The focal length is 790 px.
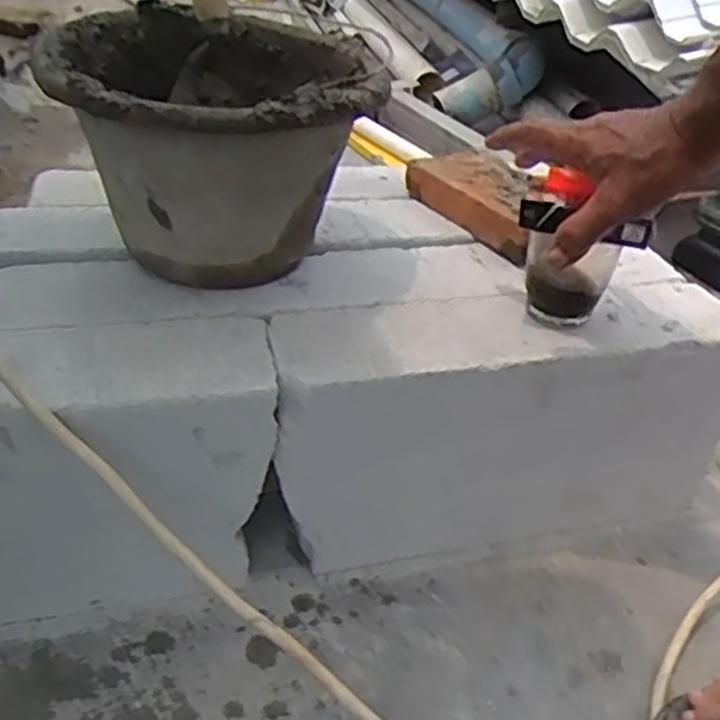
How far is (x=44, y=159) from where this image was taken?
1.36 metres

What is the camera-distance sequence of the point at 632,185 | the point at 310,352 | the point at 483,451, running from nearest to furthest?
the point at 632,185, the point at 310,352, the point at 483,451

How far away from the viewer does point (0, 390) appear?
1.638 feet

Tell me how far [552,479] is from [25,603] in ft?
1.40

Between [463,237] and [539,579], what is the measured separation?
0.32 m

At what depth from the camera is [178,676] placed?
561mm

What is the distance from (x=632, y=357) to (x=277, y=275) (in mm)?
291

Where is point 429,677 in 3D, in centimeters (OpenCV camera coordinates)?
(5.2, 23.6, 57.9)

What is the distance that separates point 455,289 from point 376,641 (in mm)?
292

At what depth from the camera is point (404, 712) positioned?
1.807 ft

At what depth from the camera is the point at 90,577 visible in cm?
58.0

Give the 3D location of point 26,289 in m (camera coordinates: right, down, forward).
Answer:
(-0.258, -0.055, 0.613)

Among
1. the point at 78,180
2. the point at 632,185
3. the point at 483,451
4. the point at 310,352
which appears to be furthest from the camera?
the point at 78,180

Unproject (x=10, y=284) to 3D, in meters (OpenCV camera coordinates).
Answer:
(-0.271, -0.059, 0.614)

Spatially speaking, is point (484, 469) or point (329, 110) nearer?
point (329, 110)

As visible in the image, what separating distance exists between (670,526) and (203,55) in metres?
0.59

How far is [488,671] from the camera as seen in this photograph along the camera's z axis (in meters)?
0.59

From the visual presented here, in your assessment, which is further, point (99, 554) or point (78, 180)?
point (78, 180)

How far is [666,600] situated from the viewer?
65.3cm

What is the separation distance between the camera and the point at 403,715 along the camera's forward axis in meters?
0.55

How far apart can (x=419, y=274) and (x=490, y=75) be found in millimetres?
913

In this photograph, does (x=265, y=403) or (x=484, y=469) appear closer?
(x=265, y=403)

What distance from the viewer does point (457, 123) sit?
1407 mm
